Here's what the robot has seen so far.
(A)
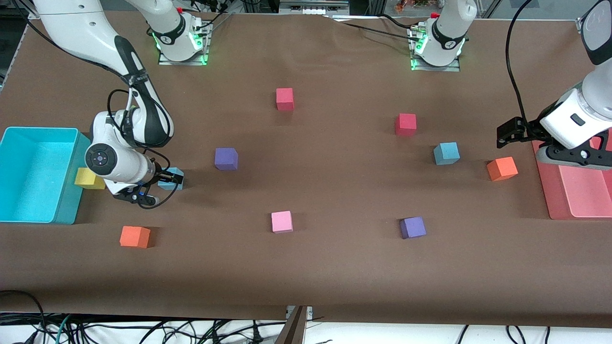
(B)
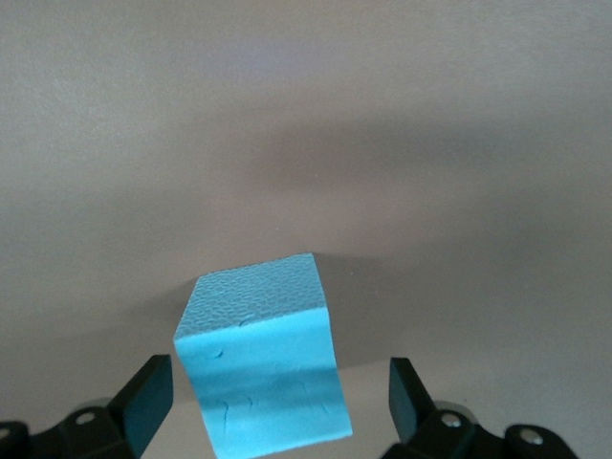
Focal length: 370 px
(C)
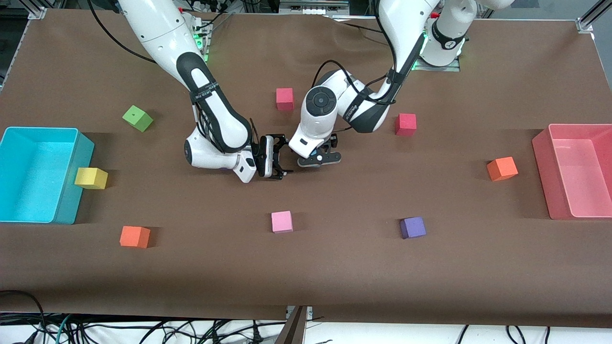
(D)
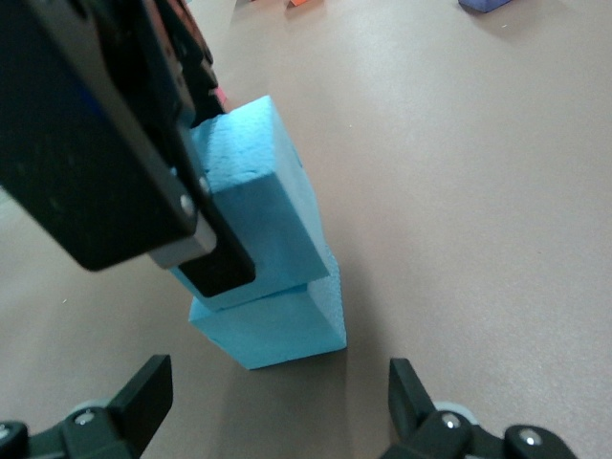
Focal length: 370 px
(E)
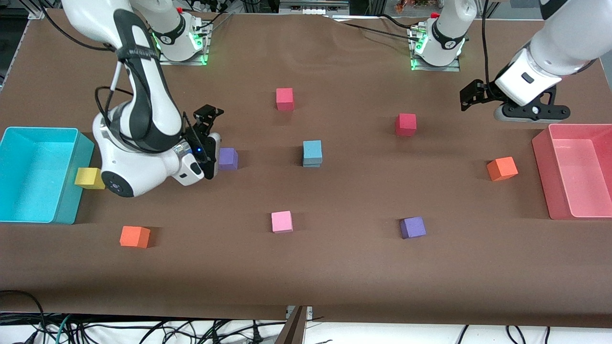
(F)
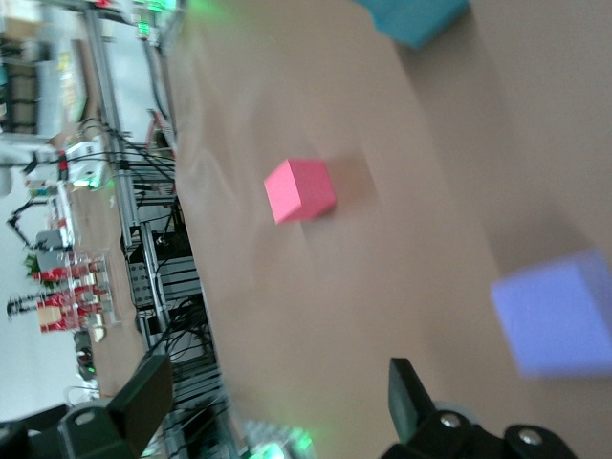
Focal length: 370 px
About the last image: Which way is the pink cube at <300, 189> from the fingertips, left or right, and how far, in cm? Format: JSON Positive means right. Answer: {"right_cm": 0.4}
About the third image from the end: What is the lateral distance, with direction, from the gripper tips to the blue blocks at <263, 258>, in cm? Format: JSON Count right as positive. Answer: {"right_cm": -0.7}
